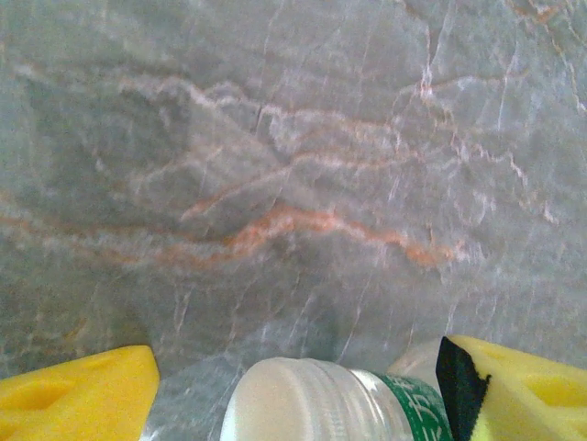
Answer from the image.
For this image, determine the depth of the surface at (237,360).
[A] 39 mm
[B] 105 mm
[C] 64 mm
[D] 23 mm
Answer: B
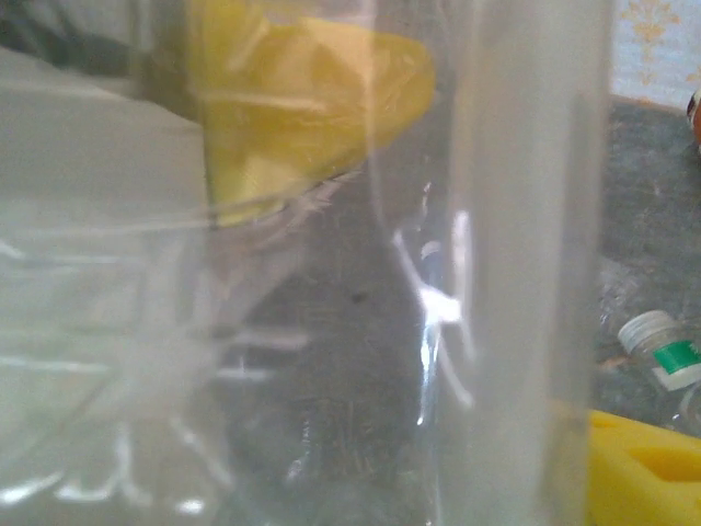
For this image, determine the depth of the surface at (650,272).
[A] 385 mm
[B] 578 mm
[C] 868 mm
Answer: A
